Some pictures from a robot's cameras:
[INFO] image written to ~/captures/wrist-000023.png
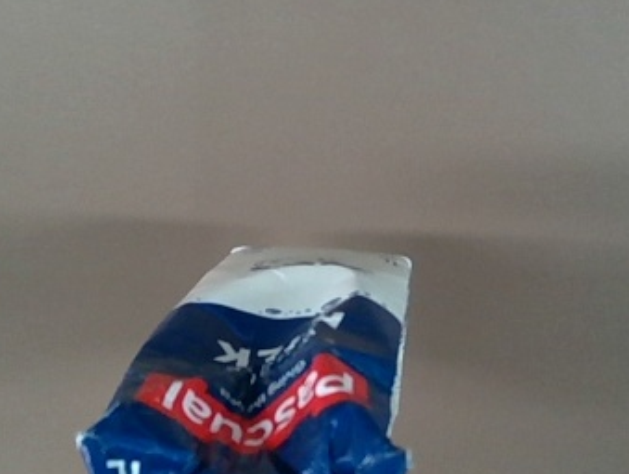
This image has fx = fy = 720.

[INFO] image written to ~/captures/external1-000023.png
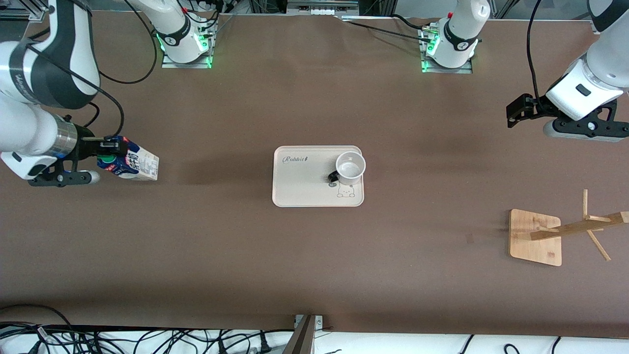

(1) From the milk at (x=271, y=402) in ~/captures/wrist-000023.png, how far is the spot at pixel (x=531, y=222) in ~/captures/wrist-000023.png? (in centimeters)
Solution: 31.8 cm.
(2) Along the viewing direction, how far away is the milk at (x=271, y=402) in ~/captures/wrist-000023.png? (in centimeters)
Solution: 14.5 cm.
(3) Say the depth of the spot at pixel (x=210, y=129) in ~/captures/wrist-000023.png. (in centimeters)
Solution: 41.5 cm.
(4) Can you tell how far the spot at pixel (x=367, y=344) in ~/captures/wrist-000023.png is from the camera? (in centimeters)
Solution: 16.3 cm.
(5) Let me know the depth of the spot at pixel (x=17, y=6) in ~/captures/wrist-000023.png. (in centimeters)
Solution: 39.7 cm.
